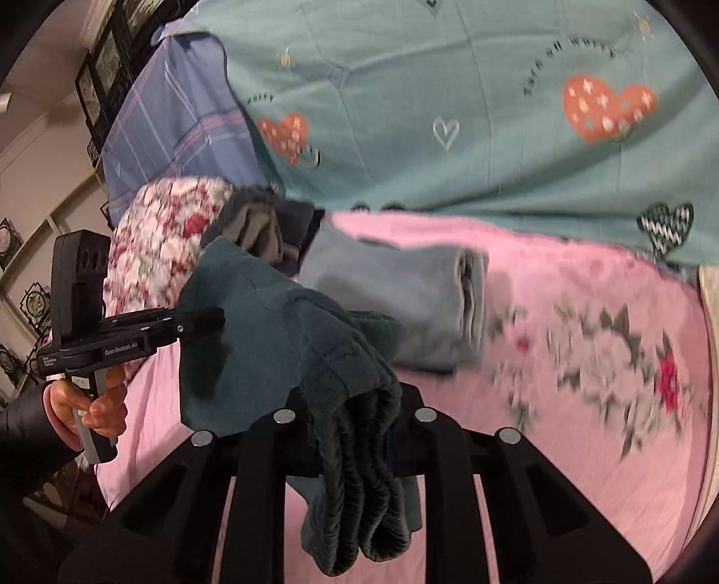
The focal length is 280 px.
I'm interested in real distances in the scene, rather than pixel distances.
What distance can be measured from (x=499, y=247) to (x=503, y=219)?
0.053 m

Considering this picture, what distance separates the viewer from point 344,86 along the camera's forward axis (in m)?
0.364

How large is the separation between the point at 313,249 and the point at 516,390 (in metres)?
0.323

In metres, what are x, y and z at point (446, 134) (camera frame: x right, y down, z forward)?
(0.139, -0.246, 0.358)

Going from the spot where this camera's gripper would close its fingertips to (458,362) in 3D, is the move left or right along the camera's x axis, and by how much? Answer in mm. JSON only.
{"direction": "right", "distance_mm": 98}

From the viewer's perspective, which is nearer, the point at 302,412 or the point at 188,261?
the point at 302,412

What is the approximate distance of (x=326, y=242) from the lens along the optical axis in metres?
0.379

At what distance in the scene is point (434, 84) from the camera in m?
0.306

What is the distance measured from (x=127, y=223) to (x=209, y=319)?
81.3cm

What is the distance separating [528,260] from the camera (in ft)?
1.165

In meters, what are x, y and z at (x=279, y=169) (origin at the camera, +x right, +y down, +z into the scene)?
(-0.191, -0.311, 0.620)

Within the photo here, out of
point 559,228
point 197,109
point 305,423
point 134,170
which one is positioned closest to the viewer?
point 305,423

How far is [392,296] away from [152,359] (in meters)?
0.557

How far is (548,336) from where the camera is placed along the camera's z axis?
281mm

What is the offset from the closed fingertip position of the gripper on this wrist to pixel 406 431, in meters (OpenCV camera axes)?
(0.014, 0.005, -0.055)

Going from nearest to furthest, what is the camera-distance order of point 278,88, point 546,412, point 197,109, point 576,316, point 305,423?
point 305,423
point 546,412
point 576,316
point 278,88
point 197,109

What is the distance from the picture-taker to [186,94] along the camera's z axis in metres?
0.484

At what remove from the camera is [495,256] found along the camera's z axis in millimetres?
380

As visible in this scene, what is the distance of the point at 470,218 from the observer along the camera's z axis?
41.8 centimetres

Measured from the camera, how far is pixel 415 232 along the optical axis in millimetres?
454

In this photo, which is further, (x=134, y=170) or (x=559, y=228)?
(x=134, y=170)

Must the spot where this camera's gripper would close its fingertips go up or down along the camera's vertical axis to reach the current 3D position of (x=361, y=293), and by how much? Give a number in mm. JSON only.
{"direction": "up", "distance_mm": 37}

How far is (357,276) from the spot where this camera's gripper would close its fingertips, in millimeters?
211

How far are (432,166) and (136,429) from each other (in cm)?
72.8

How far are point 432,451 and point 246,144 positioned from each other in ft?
2.239

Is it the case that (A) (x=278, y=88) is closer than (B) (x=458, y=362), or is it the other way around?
(B) (x=458, y=362)

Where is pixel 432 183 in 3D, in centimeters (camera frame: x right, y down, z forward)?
(12.7, -18.4, 42.0)
